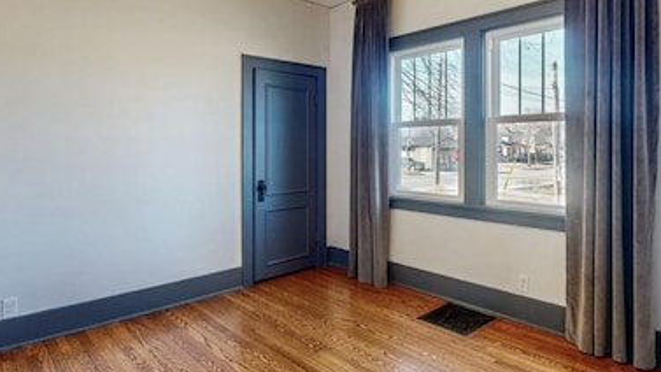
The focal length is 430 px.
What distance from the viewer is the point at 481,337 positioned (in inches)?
124

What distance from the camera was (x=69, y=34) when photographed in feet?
9.93

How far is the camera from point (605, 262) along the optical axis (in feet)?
9.01

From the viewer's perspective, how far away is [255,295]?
400 centimetres

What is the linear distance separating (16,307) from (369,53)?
3492mm

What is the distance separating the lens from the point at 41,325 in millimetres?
3082

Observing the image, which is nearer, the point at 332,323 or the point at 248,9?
the point at 332,323

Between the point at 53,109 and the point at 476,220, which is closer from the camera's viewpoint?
the point at 53,109

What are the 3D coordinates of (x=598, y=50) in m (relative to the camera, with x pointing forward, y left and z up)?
(2.67, -1.72, 0.88)

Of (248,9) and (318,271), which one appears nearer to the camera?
(248,9)

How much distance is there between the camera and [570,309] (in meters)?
2.98

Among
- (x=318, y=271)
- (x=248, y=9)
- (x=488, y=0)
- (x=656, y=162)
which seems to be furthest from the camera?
(x=318, y=271)

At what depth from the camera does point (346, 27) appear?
4.55 m

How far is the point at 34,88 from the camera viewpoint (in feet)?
9.56

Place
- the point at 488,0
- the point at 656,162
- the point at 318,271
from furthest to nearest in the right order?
the point at 318,271 > the point at 488,0 > the point at 656,162

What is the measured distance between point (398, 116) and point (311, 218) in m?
1.47

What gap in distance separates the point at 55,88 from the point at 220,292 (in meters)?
2.18

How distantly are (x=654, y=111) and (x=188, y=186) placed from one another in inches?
137

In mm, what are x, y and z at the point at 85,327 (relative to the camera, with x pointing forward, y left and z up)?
(3283, 1822, -1025)

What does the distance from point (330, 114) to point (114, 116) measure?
2.27 meters

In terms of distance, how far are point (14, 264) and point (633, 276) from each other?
398 centimetres

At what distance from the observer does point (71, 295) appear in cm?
320

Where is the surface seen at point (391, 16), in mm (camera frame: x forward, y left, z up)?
(4087, -604, 1689)
